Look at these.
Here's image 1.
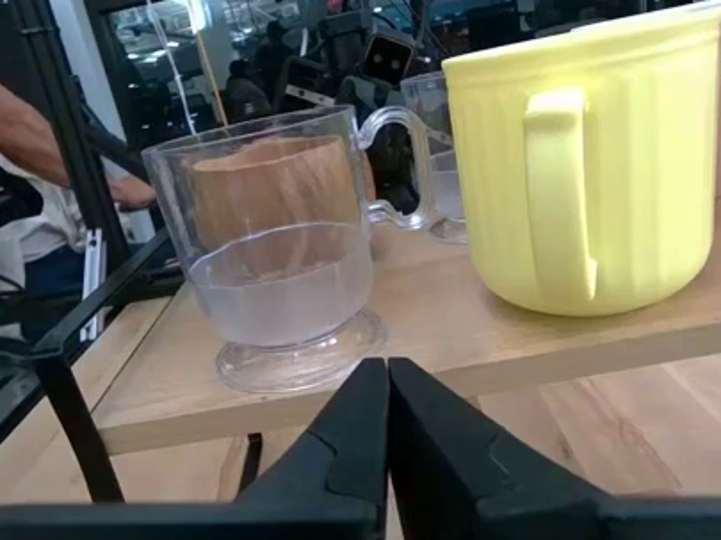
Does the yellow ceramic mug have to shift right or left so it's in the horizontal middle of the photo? Left.
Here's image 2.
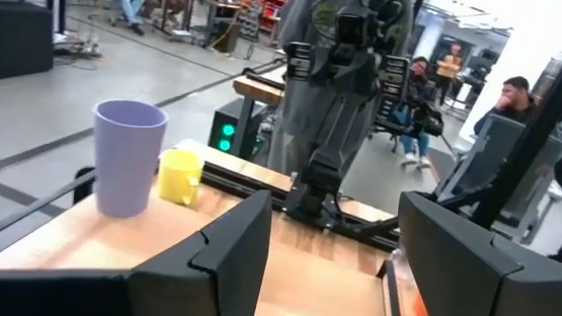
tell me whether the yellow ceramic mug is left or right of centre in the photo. Left.
